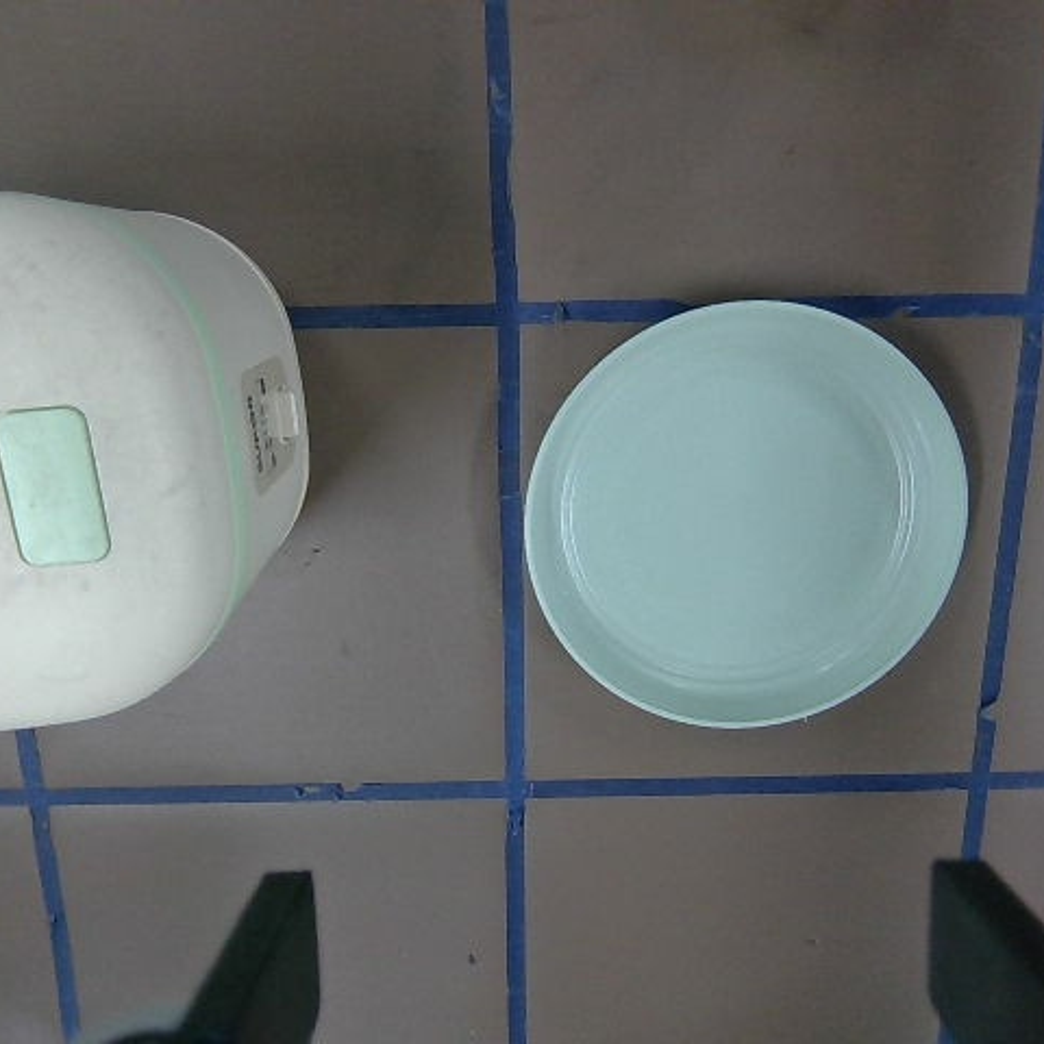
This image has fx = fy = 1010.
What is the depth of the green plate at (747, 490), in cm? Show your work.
True size: about 20.2 cm
Opposite edges: (527, 515), (966, 515)
Size in the image = 966 - 527 = 439 px
Depth = focal length * true size / size in the image = 1010 * 20.2 / 439 = 46.5 cm
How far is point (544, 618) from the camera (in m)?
0.491
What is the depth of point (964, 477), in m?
0.456
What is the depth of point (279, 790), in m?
0.515
